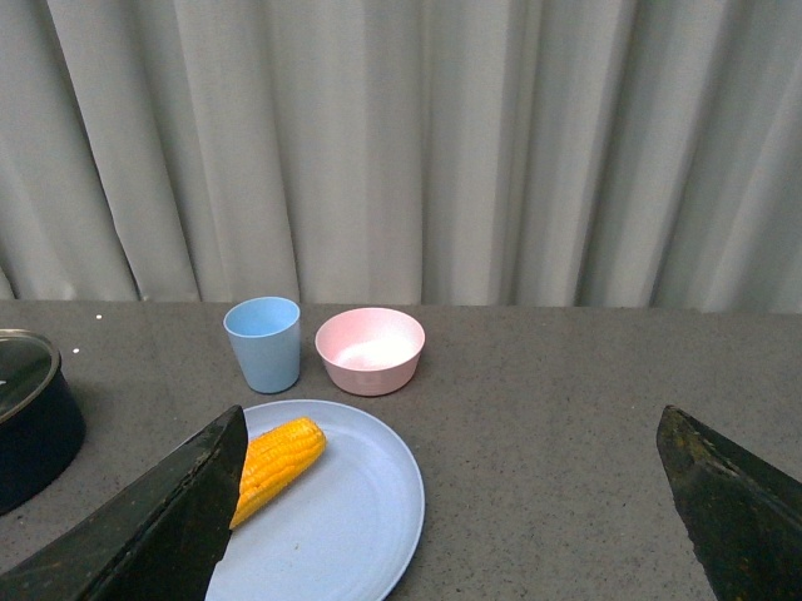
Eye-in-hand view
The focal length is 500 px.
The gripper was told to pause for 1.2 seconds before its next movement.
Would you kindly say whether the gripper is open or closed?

It is open.

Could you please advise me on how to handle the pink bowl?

Please grasp it gently by the rim or sides and keep it upright.

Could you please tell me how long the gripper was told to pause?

It was told to pause for 1.2 seconds.

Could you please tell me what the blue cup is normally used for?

It is normally used for holding drinks.

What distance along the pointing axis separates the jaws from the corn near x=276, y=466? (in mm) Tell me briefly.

Around 203 mm to go.

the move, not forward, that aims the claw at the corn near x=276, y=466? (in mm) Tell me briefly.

That's 109 mm to the left and 240 mm down.

